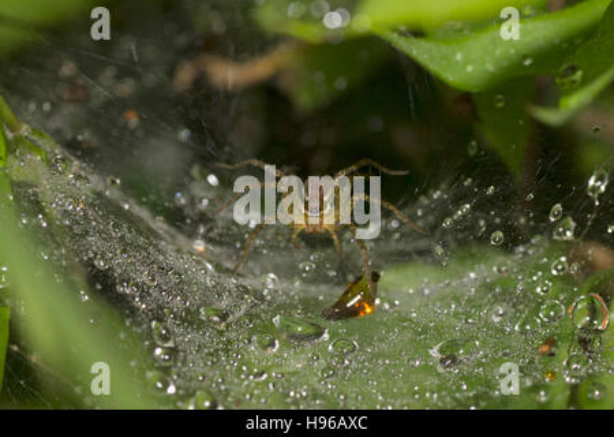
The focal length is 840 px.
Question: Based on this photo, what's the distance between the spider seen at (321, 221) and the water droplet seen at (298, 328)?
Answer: 2.0 cm.

